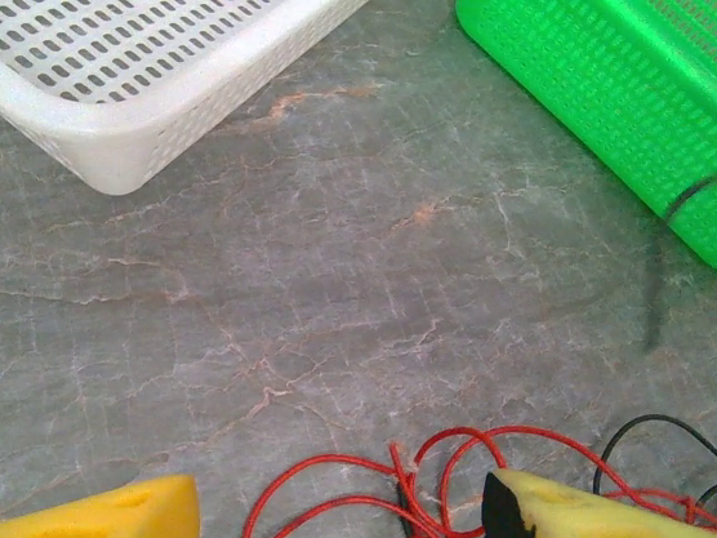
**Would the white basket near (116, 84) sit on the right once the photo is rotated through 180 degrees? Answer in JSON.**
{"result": "yes"}

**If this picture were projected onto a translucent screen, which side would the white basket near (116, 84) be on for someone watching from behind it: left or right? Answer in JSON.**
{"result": "right"}

